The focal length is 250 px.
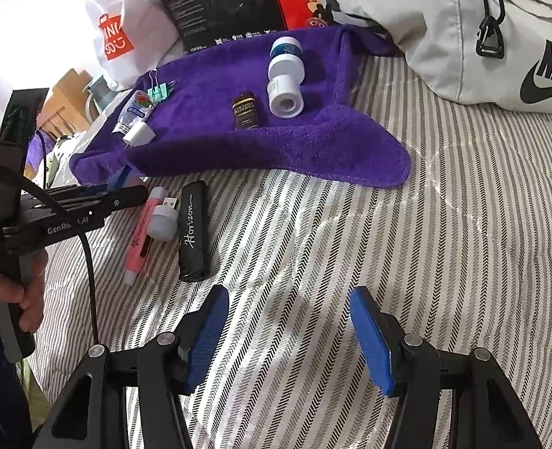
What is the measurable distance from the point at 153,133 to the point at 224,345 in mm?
244

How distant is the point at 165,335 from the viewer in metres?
0.075

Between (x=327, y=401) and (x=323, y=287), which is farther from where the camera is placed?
(x=323, y=287)

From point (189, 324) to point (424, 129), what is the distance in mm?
210

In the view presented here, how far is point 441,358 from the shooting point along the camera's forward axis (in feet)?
0.206

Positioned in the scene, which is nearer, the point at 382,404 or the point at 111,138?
the point at 382,404

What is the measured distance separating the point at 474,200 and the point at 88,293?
33.5 cm

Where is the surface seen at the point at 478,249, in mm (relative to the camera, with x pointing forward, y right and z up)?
(115, 123, -15)

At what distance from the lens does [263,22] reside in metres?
0.297

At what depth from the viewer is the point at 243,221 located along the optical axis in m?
0.172

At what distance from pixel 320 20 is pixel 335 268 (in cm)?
32.4

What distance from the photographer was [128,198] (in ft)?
0.637

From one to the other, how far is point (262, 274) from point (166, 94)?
1.011 ft

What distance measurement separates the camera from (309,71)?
9.30 inches

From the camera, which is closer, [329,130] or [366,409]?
[366,409]

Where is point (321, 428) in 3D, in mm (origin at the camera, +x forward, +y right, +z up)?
(96, 22, -107)

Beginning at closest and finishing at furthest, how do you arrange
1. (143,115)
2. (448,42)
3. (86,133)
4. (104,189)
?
(448,42), (104,189), (143,115), (86,133)

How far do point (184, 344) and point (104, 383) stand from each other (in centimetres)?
3.3

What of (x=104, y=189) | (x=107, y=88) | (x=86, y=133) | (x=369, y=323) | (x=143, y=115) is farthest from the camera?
(x=107, y=88)

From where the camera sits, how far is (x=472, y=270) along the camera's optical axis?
111 mm

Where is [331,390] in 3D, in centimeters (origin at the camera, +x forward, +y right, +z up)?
(10.6, 2.8, -8.6)

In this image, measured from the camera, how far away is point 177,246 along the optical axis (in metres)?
0.179

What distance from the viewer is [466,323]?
0.099 metres
